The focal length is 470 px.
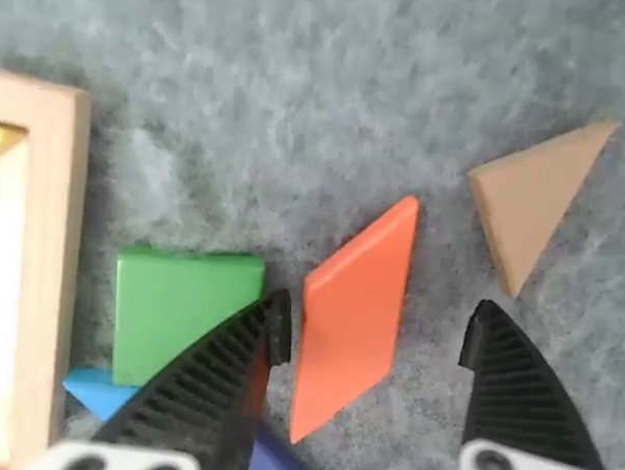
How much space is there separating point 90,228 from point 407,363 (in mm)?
92

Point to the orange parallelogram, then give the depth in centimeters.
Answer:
(352, 320), 11.4 centimeters

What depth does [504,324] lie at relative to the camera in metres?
0.11

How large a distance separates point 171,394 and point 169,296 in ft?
0.10

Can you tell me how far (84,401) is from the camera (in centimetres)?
12.1

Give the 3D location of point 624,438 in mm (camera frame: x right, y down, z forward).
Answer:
(95, 62, 143)

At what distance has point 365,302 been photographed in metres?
0.11

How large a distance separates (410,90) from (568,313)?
0.249 feet

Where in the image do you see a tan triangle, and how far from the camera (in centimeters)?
[532,198], 11.1 centimeters

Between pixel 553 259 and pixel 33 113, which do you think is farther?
pixel 553 259

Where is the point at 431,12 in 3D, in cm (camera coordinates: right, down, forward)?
(2.7, -5.0, 10.6)

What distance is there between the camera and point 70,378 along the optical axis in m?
0.12

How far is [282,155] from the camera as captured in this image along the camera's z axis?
0.11m

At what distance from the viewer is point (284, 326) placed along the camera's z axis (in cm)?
11.1

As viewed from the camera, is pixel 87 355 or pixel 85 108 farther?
pixel 87 355

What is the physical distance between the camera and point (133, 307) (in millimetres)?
114

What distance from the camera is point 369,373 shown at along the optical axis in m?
0.12

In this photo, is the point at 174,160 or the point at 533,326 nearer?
the point at 174,160

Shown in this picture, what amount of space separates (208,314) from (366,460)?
6.9 cm
